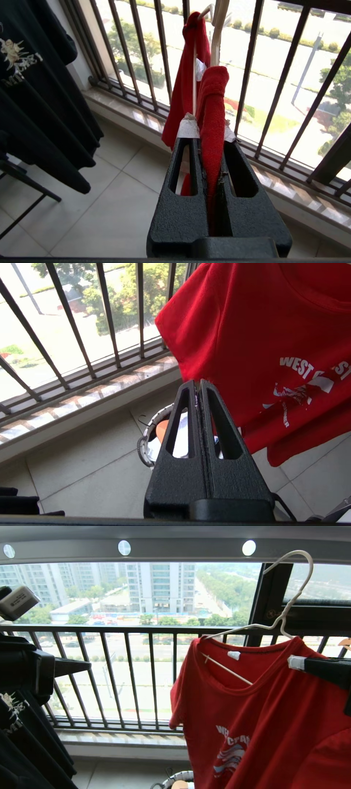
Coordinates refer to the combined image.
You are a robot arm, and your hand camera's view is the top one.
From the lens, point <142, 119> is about 150 centimetres away.
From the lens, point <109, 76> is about 162 centimetres away.
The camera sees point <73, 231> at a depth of 140 centimetres.
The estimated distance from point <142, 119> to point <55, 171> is 74 centimetres.
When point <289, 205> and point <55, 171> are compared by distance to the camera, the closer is point <55, 171>.
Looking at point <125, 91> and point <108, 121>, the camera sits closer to point <125, 91>.
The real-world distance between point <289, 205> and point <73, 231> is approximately 122 centimetres.
